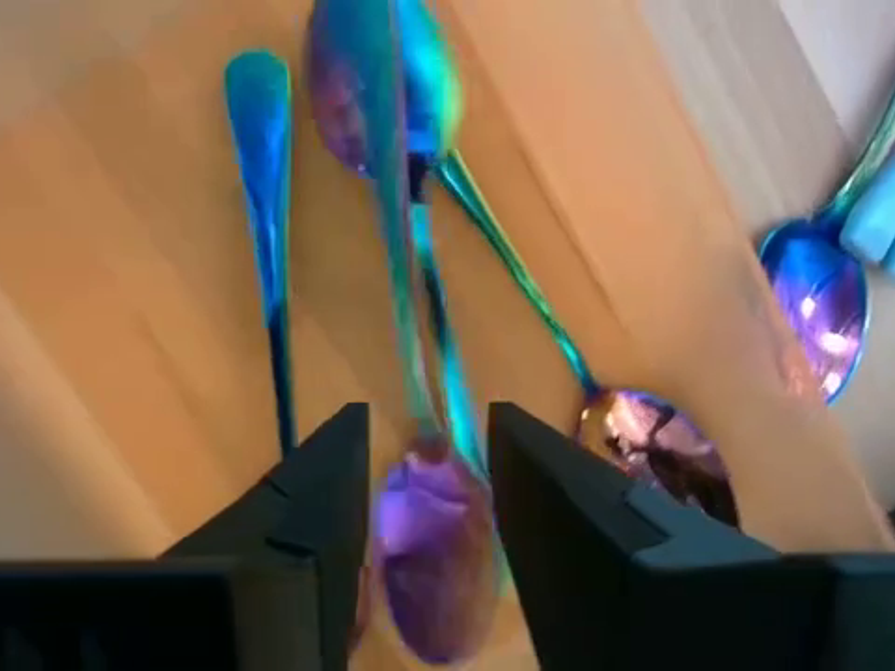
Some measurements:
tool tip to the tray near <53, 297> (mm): 143
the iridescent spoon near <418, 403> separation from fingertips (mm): 88
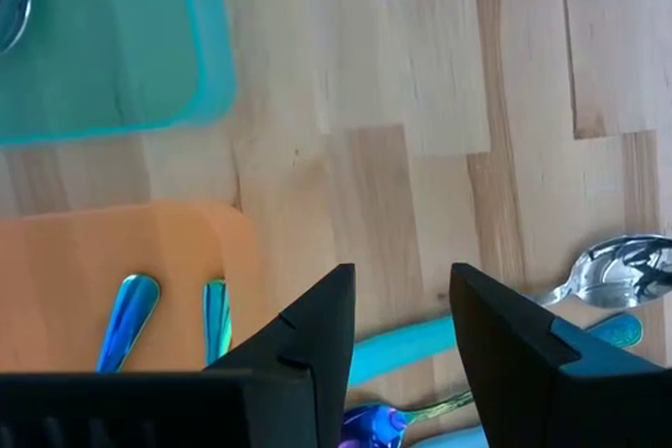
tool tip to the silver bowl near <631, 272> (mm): 158
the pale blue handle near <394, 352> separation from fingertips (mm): 122
